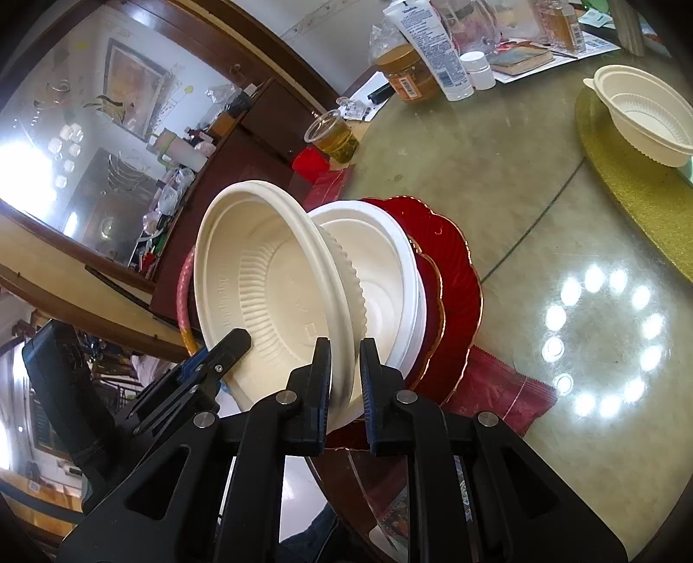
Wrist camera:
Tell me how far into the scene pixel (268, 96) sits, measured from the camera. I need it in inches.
42

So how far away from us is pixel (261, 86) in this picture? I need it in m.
1.08

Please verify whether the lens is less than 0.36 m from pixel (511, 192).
yes

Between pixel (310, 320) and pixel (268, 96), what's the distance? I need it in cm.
137

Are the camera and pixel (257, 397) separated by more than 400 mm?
no

